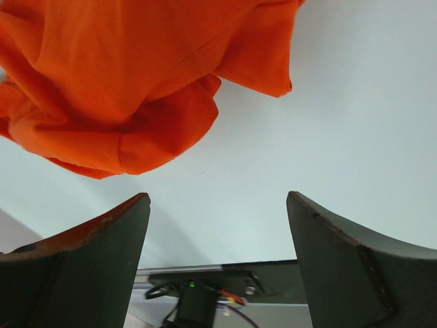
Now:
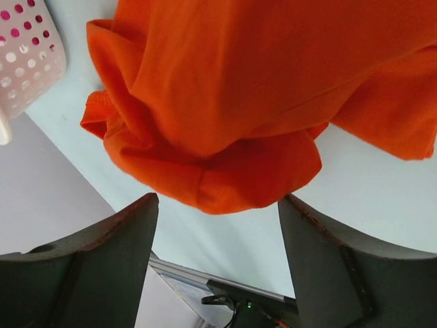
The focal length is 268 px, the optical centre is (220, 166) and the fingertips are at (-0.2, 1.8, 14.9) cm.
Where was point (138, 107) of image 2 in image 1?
[45, 84]
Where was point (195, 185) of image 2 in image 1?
[116, 148]
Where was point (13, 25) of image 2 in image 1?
out of view
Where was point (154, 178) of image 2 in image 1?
[75, 148]
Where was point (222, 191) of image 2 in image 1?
[142, 149]
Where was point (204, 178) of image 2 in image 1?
[123, 140]
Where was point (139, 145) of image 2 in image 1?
[53, 120]
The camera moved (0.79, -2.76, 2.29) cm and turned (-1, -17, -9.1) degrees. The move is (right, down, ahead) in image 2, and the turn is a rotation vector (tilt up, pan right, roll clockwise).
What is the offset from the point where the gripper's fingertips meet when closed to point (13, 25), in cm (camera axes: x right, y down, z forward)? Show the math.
Match in image 1: out of view, so can't triangulate
Estimated depth ≈ 19.6 cm
Right of the camera ≈ -15.3 cm
Down from the camera ≈ -10.4 cm
From the fingertips = (right, down, depth) − fingertips = (-15.3, -10.4, 19.6) − (-0.2, 1.8, 14.9) = (-15.1, -12.2, 4.7) cm
Between the fingers? no
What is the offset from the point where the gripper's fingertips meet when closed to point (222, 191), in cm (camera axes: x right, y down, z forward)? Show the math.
Match in image 1: (142, 149)
Lens distortion: small
Without the rotation = (142, 149) rotated by (1, 17, 9.1) degrees = (227, 140)
Disparity in y = 140 − 191 = -51 px
Pixels from centre = 140 − 166 = -26 px
Depth = (focal length × move down − pixels from centre × move ahead) ÷ disparity = (268 × (-2.76) − (-26) × 2.29) ÷ (-51) = (-739.68 − (-59.54)) ÷ (-51) = -680.14 ÷ (-51) = 13.3 cm
Right of the camera = (x − centre x) × depth ÷ focal length = (222 − 220) × 13.3 ÷ 268 = 0.1 cm
Down from the camera = (y − centre y) × depth ÷ focal length = (191 − 166) × 13.3 ÷ 268 = 1.2 cm
From the fingertips = (right, down, depth) − fingertips = (0.1, 1.2, 13.3) − (-0.2, 1.8, 14.9) = (0.3, -0.6, -1.6) cm
Between the fingers? maybe
